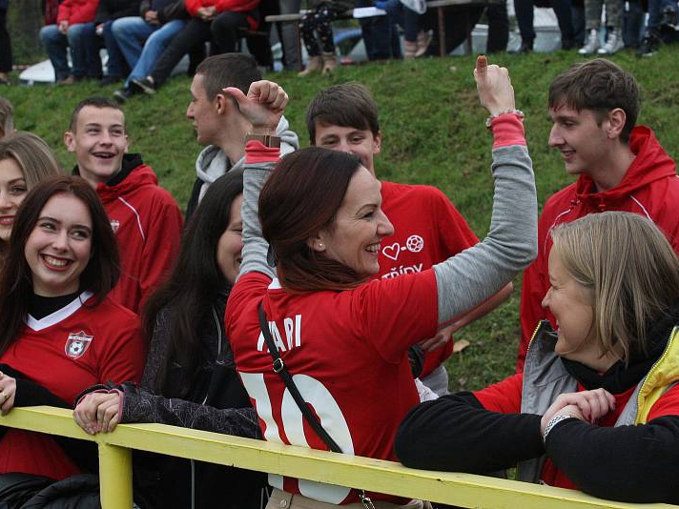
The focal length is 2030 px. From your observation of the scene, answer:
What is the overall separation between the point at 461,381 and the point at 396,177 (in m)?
5.07

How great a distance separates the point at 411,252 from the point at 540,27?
1655cm

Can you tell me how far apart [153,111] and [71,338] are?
56.2 ft

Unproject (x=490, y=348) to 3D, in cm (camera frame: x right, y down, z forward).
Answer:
(100, 62, 1345)

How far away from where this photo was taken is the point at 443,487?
4.78 metres

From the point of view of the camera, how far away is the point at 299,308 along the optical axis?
5199 millimetres

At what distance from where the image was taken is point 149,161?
848 inches

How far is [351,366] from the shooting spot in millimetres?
5010

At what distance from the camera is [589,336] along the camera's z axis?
500 cm

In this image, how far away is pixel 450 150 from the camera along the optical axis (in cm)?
1839

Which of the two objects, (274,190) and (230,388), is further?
(230,388)

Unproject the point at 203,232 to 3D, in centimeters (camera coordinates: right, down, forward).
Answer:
(-49, -8, 733)

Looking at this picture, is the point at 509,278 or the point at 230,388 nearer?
the point at 509,278

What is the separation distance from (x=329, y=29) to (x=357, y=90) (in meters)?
14.8

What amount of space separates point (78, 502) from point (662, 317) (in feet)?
7.91

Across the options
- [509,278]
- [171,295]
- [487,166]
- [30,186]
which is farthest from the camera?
[487,166]

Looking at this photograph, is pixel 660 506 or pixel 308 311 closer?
pixel 660 506

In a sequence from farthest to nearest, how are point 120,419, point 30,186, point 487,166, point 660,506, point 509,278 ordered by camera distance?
1. point 487,166
2. point 30,186
3. point 120,419
4. point 509,278
5. point 660,506

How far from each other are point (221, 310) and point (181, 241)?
52 centimetres

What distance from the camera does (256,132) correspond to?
6372 mm

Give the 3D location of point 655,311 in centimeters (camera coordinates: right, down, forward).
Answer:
(75, 13, 481)

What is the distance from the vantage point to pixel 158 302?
7265 mm

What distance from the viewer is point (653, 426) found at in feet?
14.2
